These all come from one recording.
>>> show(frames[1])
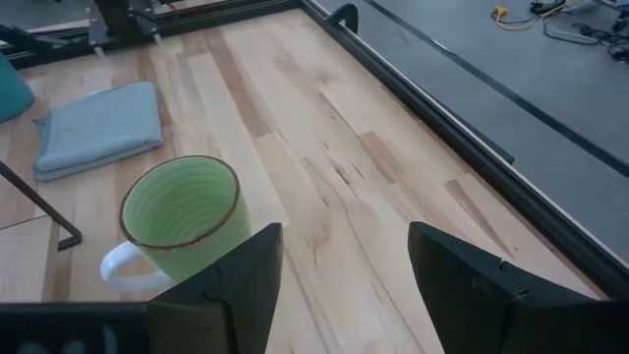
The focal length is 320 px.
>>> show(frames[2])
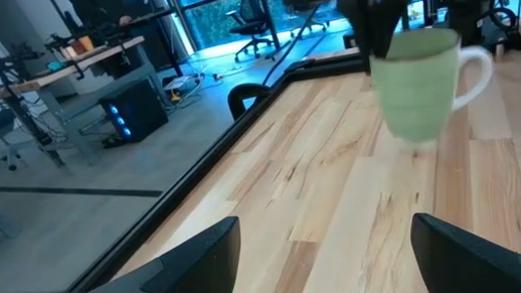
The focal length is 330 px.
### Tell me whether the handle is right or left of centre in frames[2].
right

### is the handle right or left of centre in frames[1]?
left

